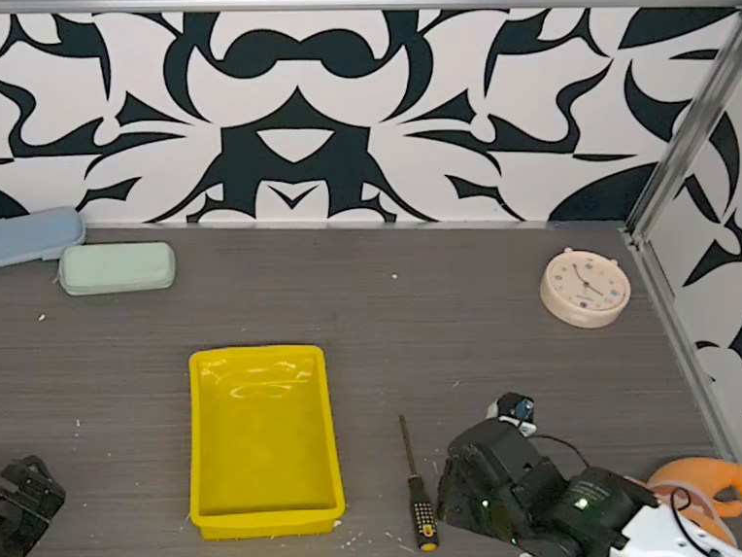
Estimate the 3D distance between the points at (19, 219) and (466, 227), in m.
0.751
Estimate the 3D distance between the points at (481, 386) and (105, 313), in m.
0.565
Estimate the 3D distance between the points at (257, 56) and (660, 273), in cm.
76.5
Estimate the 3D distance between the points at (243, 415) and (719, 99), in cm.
81.8
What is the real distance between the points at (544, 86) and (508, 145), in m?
0.108
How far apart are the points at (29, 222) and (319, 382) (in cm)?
57.1
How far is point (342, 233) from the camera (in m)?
1.259
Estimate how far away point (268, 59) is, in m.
1.053
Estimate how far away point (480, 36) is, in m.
1.025
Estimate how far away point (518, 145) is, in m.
1.158
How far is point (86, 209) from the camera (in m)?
1.257
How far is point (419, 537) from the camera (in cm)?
88.2
